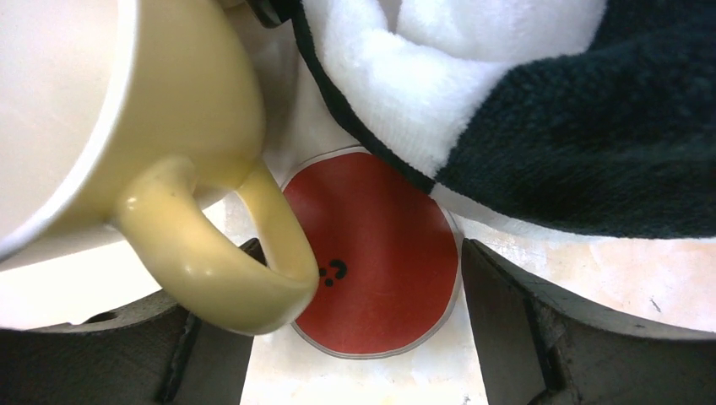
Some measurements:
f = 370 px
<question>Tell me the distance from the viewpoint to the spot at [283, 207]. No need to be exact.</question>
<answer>The depth is 11 cm.</answer>
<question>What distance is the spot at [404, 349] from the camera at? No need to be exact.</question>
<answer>The spot at [404, 349] sits about 15 cm away.</answer>
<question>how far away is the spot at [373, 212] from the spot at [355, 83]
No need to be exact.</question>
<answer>Estimated: 8 cm.</answer>
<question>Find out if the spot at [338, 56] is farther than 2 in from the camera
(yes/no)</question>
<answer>yes</answer>
